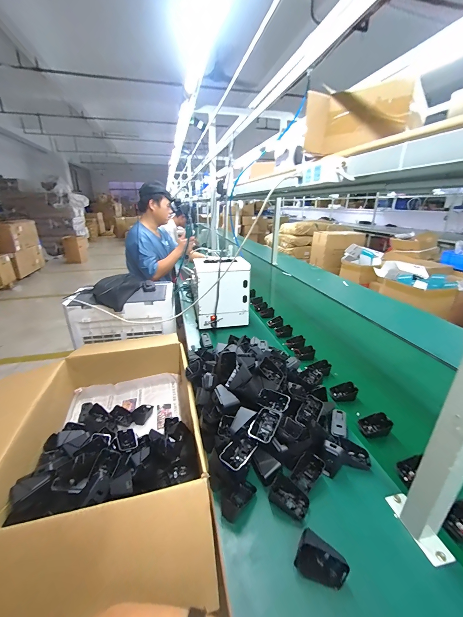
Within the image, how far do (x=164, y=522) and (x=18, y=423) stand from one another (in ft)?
1.22

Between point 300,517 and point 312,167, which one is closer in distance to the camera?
point 300,517

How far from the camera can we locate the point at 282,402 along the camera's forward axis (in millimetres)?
587

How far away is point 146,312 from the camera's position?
1078 millimetres

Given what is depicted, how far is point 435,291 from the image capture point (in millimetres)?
1983

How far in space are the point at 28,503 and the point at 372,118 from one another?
102.9 centimetres

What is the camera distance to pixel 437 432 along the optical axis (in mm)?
365

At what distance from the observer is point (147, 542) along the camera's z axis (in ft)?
1.27

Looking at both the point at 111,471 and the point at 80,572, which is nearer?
the point at 80,572

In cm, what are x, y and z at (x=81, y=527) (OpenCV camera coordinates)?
(-21.7, 31.8, 37.8)

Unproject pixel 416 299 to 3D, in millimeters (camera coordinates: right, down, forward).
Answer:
(1493, -73, 2095)

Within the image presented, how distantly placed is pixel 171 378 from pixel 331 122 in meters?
0.90

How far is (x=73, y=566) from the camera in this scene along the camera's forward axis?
1.148 feet

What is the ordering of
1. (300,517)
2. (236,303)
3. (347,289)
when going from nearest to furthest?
(300,517) < (236,303) < (347,289)

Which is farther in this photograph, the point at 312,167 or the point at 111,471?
the point at 312,167

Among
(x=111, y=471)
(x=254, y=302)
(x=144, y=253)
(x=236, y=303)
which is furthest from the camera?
(x=144, y=253)

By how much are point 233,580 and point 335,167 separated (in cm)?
76.8

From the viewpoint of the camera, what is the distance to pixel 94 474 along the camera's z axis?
0.52m

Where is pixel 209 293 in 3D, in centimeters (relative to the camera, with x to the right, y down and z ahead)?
(-9.1, -6.0, 107.3)

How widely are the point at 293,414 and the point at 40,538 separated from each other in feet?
1.58

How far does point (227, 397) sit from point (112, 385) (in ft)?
1.59

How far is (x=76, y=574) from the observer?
346 millimetres

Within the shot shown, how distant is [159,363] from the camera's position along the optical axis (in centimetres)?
90.7
